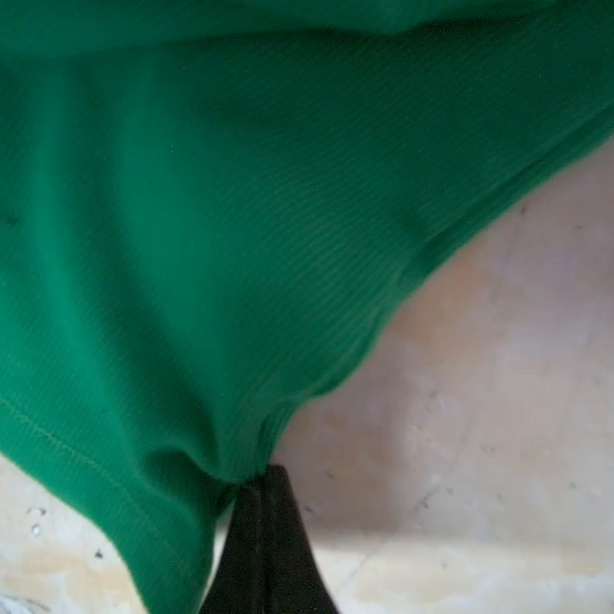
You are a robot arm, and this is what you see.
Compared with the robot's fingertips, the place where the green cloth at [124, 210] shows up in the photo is higher.
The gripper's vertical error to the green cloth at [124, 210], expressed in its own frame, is 2.7 in up.
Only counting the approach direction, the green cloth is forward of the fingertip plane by 0.9 in.
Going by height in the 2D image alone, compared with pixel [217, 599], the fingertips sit higher.
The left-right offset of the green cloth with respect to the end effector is 1.3 in to the left.
